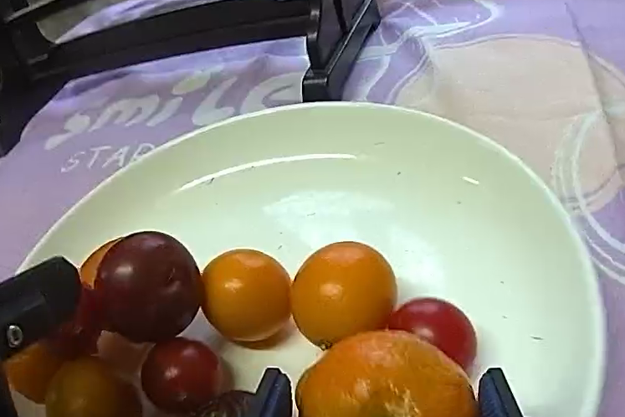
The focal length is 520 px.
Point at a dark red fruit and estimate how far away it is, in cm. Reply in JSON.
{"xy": [148, 283], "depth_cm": 15.7}
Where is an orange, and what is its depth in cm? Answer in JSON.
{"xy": [385, 404], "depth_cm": 10.7}
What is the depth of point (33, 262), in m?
0.216
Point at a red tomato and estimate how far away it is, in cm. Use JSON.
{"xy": [436, 321], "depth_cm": 16.3}
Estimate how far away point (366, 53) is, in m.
0.359
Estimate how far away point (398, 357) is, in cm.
11.5
